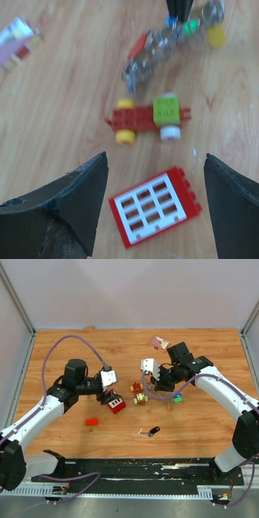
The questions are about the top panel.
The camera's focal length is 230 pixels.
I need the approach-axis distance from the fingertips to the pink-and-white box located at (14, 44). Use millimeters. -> 315
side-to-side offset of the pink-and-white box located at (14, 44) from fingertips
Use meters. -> left by 0.266
